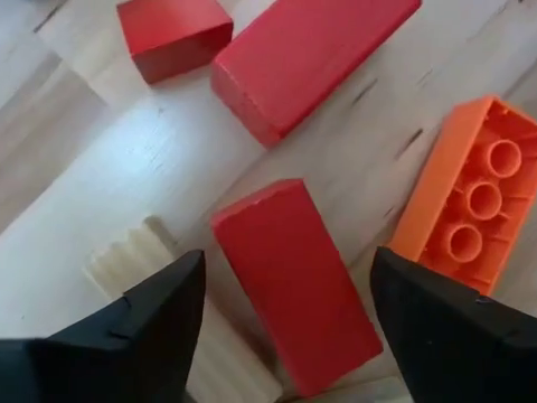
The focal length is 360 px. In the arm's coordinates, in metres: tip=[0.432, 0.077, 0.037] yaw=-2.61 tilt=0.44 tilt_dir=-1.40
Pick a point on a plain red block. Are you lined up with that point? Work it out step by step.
Plain red block: pixel (295, 279)
Where the gripper would land: (286, 268)
Offset right in the image ≈ 0.002 m
Offset up in the image ≈ -0.002 m
Image right, in the arm's axes = (cos(yaw), sin(yaw)) = (cos(-2.61), sin(-2.61)) = (-0.862, -0.507)
Image up, in the arm's axes = (-sin(yaw), cos(yaw)) = (0.507, -0.862)
Move = offset right × image right + offset up × image up = 0.002 × (-0.862, -0.507) + (-0.002) × (0.507, -0.862) = (-0.003, 0.001) m
New position = tip + move = (0.432, 0.077) + (-0.003, 0.001) = (0.429, 0.078) m
Distance to move = √((-0.003)² + 0.001²) = 0.003 m
Lined up (within 0.02 m)? 0.003 < 0.02, so yes
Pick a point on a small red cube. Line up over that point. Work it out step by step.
Small red cube: pixel (171, 33)
Where the gripper would land: (286, 268)
Offset right in the image ≈ -0.034 m
Offset up in the image ≈ 0.070 m
Image right, in the arm's axes = (cos(yaw), sin(yaw)) = (cos(-2.61), sin(-2.61)) = (-0.862, -0.507)
Image up, in the arm's axes = (-sin(yaw), cos(yaw)) = (0.507, -0.862)
Move = offset right × image right + offset up × image up = -0.034 × (-0.862, -0.507) + 0.070 × (0.507, -0.862) = (0.065, -0.043) m
New position = tip + move = (0.432, 0.077) + (0.065, -0.043) = (0.497, 0.034) m
Distance to move = √(0.065² + (-0.043)²) = 0.078 m
Lined up to begin with (within 0.02 m)? 0.078 ≥ 0.02, so no
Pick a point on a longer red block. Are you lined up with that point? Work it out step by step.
Longer red block: pixel (311, 50)
Where the gripper would land: (286, 268)
Offset right in the image ≈ 0.006 m
Offset up in the image ≈ 0.063 m
Image right, in the arm's axes = (cos(yaw), sin(yaw)) = (cos(-2.61), sin(-2.61)) = (-0.862, -0.507)
Image up, in the arm's axes = (-sin(yaw), cos(yaw)) = (0.507, -0.862)
Move = offset right × image right + offset up × image up = 0.006 × (-0.862, -0.507) + 0.063 × (0.507, -0.862) = (0.027, -0.057) m
New position = tip + move = (0.432, 0.077) + (0.027, -0.057) = (0.459, 0.020) m
Distance to move = √(0.027² + (-0.057)²) = 0.063 m
Lined up (within 0.02 m)? 0.063 ≥ 0.02, so no
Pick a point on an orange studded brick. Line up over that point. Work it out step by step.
Orange studded brick: pixel (473, 191)
Where the gripper would land: (286, 268)
Offset right in the image ≈ 0.068 m
Offset up in the image ≈ 0.024 m
Image right, in the arm's axes = (cos(yaw), sin(yaw)) = (cos(-2.61), sin(-2.61)) = (-0.862, -0.507)
Image up, in the arm's axes = (-sin(yaw), cos(yaw)) = (0.507, -0.862)
Move = offset right × image right + offset up × image up = 0.068 × (-0.862, -0.507) + 0.024 × (0.507, -0.862) = (-0.046, -0.055) m
New position = tip + move = (0.432, 0.077) + (-0.046, -0.055) = (0.386, 0.022) m
Distance to move = √((-0.046)² + (-0.055)²) = 0.072 m
Lined up to begin with (within 0.02 m)? 0.072 ≥ 0.02, so no
